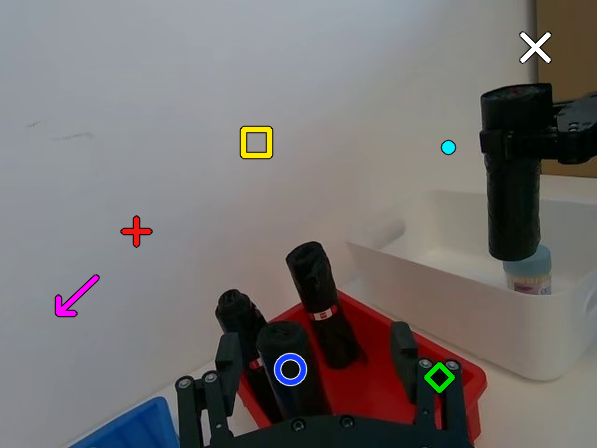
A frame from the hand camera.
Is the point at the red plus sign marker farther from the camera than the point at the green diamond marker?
Yep
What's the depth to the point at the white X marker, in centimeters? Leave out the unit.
76
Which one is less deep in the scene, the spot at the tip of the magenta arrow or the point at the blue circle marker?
point at the blue circle marker
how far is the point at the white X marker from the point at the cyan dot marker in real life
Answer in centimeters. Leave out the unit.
32
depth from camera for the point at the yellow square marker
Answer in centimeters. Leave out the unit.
52
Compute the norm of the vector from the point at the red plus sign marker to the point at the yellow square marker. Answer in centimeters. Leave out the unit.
20
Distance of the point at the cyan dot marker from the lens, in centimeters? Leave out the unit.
70
